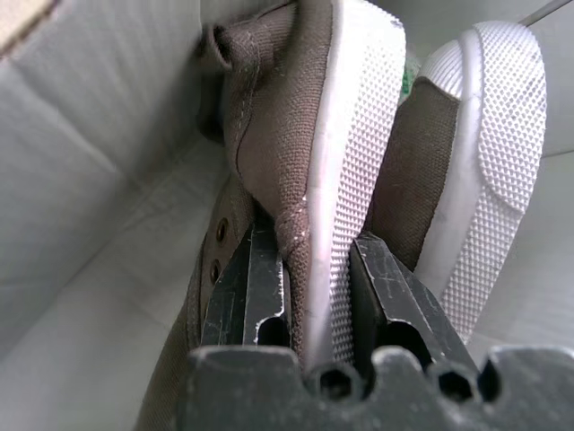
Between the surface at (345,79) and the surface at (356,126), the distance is 1.1 centimeters.
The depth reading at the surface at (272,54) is 9.3 centimeters.
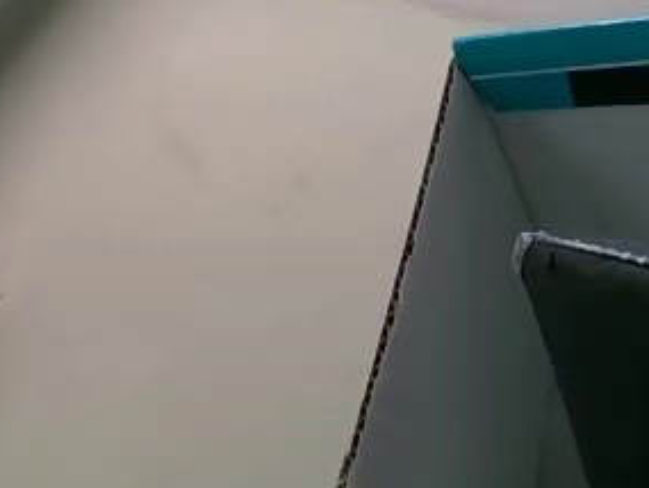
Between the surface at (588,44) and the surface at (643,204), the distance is 4.4 centimeters.
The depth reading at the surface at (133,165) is 34.1 centimeters.
